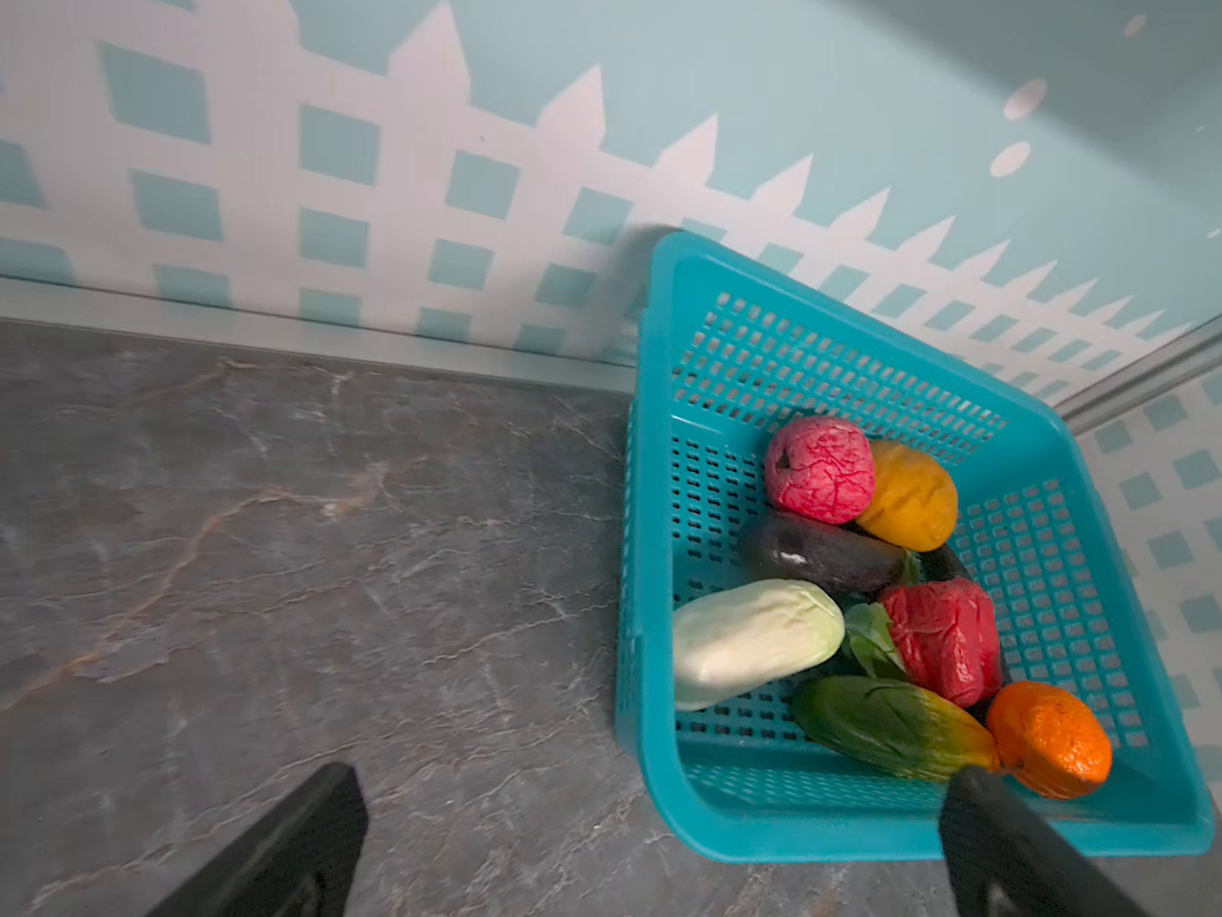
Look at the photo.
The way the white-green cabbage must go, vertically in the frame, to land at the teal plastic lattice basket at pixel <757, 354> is up.
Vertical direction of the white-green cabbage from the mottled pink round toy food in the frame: down
